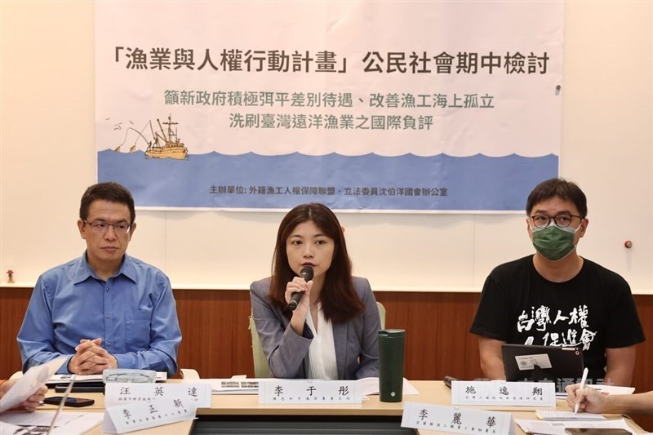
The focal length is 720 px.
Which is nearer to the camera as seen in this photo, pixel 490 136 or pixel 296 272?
pixel 296 272

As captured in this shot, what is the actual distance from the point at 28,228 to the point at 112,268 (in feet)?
4.24

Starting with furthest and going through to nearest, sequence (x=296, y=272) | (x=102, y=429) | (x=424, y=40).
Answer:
(x=424, y=40), (x=296, y=272), (x=102, y=429)

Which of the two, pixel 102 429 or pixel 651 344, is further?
pixel 651 344

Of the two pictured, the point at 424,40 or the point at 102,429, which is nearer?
the point at 102,429

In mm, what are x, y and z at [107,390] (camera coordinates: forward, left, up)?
(2154, 658, -519)

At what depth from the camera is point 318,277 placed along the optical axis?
2.90 meters

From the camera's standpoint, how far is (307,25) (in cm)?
393

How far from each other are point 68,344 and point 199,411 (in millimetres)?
933

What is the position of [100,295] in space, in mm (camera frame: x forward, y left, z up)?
(2928, 921, -316)

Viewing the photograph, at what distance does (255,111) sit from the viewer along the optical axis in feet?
13.0

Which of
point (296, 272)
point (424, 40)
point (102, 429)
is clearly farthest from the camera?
point (424, 40)

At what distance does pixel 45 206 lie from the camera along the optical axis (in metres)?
4.01

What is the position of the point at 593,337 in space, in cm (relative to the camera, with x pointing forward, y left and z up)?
(286, -106, -48)

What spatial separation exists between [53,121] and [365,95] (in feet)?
5.69

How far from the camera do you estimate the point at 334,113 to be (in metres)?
3.98

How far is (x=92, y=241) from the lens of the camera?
289 cm

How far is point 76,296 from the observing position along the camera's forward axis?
2.90 metres

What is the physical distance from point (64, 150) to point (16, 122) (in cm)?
30

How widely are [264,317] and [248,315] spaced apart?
3.94 ft

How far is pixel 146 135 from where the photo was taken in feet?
13.0

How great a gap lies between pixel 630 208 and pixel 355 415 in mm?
2541

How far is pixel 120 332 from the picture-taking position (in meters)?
2.91
